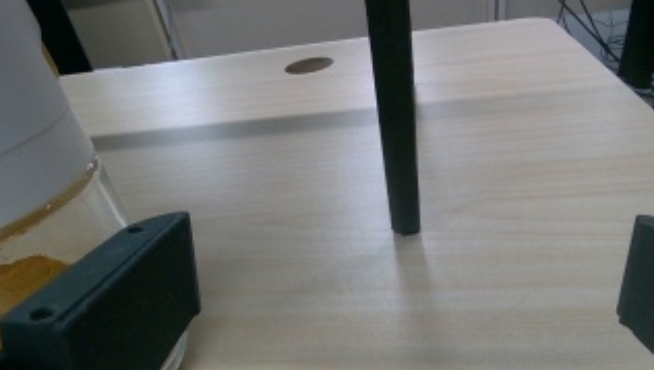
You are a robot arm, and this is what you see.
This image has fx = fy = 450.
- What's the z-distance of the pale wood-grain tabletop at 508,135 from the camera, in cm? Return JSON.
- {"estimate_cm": 23.1}
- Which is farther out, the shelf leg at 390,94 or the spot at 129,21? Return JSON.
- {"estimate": "spot at 129,21"}
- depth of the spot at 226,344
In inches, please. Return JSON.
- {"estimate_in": 5.8}
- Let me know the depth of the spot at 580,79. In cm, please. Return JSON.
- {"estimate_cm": 27.6}
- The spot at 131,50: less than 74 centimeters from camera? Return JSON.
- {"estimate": false}
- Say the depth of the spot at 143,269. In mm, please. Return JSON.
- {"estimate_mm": 76}
